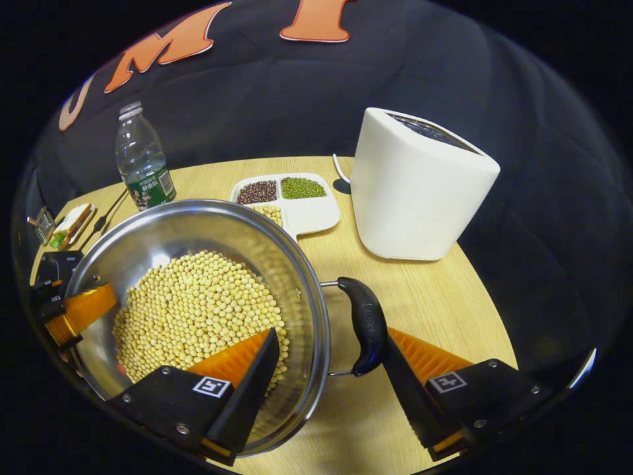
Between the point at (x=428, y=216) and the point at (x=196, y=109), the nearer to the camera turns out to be the point at (x=428, y=216).
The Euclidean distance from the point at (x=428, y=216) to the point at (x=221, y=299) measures eight inches.
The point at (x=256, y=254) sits seven inches from the camera.
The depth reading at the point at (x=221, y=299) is seven inches.
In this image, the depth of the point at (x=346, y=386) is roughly five inches.
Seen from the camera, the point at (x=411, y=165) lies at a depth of six inches.
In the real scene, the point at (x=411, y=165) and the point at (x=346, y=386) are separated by eight inches, point to point.
